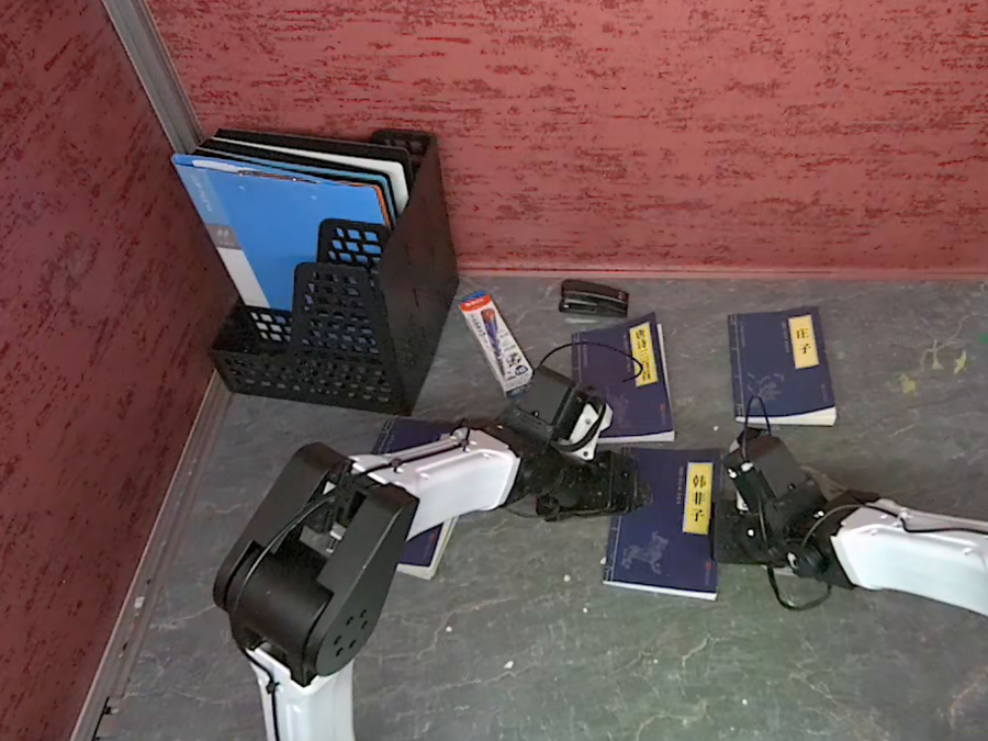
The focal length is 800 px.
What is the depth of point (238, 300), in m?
1.065
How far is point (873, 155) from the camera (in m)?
1.087
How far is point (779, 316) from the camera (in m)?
1.183
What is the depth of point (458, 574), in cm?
92.9
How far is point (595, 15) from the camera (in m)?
0.931
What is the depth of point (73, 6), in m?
0.850
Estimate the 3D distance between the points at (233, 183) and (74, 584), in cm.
47.0
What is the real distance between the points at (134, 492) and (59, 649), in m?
0.196
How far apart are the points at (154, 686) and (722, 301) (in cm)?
87.3
